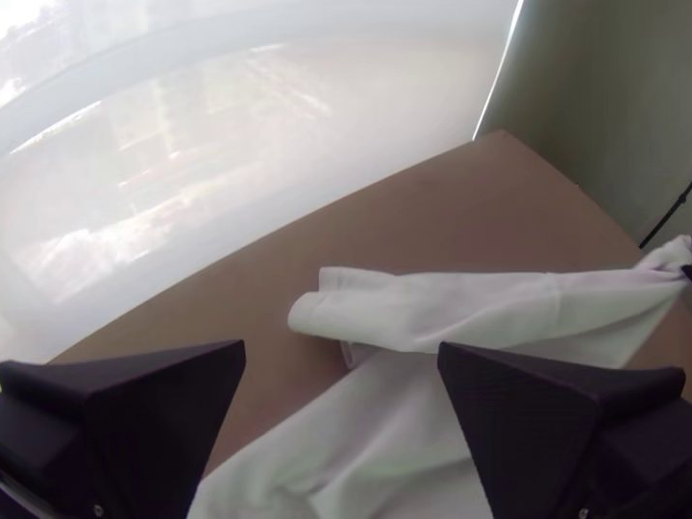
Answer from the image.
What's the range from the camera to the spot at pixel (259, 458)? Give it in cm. 22.5cm
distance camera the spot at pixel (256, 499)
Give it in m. 0.204m
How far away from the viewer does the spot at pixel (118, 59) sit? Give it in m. 0.284m
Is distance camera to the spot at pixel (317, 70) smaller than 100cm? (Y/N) Y
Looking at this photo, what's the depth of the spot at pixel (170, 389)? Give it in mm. 63mm
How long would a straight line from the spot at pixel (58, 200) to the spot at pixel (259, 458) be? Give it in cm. 44.7cm
